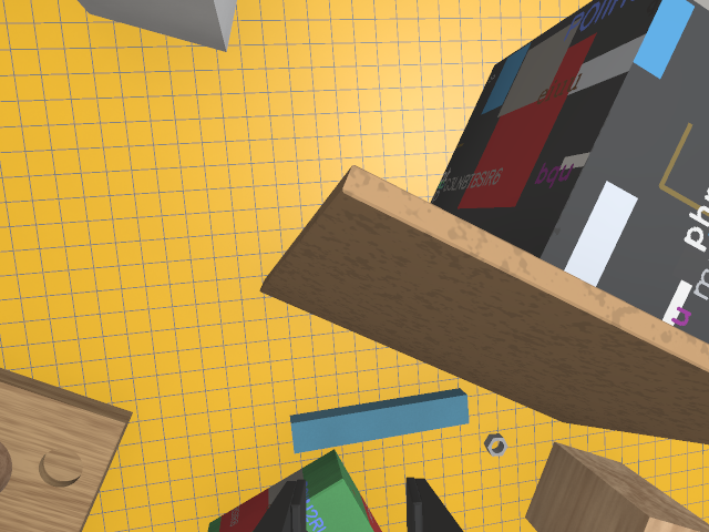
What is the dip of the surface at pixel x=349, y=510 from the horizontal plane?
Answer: 0 deg
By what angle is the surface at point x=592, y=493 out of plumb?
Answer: 0 deg
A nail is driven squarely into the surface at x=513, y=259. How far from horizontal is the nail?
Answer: 72 deg
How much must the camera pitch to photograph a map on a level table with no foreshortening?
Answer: 11 deg
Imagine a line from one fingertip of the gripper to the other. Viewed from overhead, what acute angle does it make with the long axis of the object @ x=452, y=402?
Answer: 5 deg
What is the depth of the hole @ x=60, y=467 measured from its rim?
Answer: 0.5 cm
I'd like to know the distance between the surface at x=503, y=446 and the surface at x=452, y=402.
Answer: 4.0 cm
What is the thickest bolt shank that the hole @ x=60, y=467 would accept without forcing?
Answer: 1.7 cm
